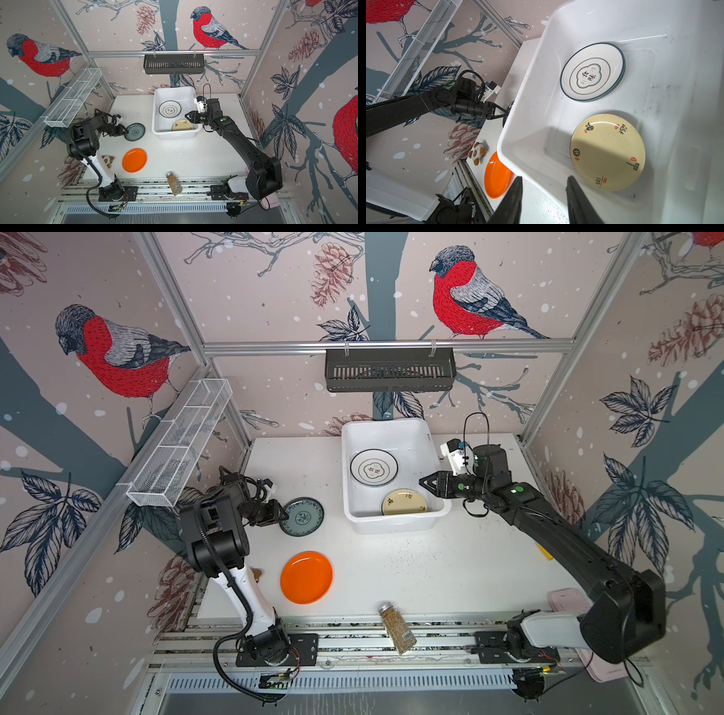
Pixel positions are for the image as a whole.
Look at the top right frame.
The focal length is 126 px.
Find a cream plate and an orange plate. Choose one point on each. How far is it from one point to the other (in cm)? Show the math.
Cream plate: at (607, 151), depth ≈ 27.8 cm
Orange plate: at (496, 174), depth ≈ 48.0 cm
Offset across the image ≈ 35.2 cm
Depth offset = 48.0 - 27.8 = 20.2 cm
Total distance = sqrt(offset across the image^2 + depth offset^2) = sqrt(35.2^2 + 20.2^2) = 40.6 cm
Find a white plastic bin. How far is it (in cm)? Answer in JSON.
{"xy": [520, 101], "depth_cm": 32.6}
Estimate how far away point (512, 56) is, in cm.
79.4
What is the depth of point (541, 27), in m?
0.61
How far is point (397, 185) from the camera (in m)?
0.33
